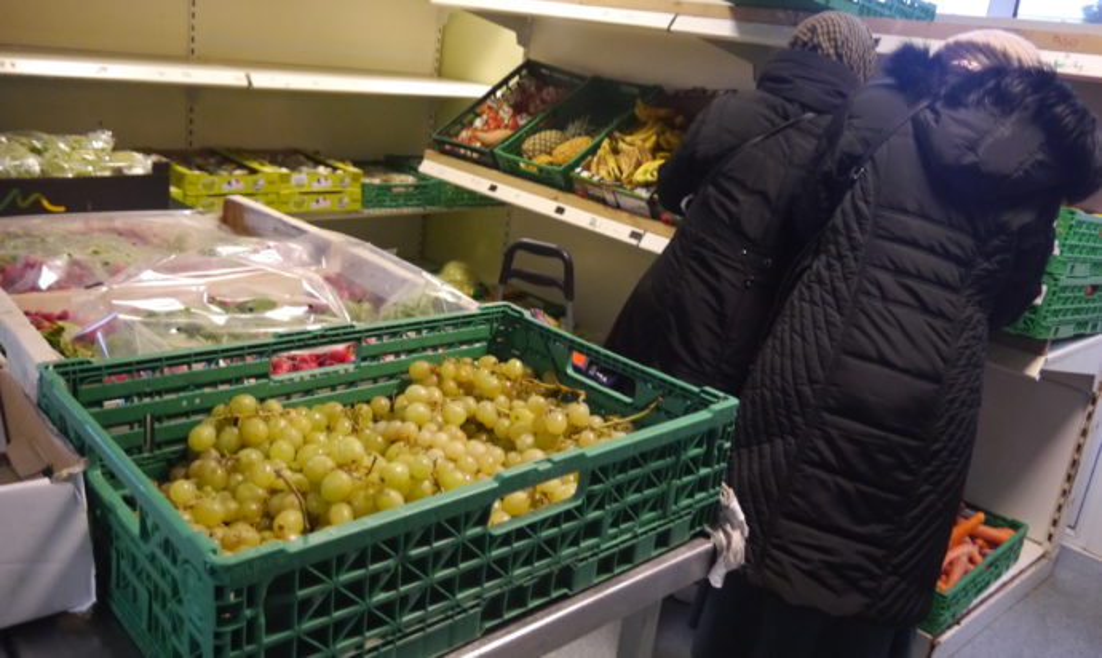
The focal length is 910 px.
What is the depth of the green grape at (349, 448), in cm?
102.2
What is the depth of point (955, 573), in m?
2.479
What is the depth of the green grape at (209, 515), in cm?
91.7
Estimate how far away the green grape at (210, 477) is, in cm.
100.4
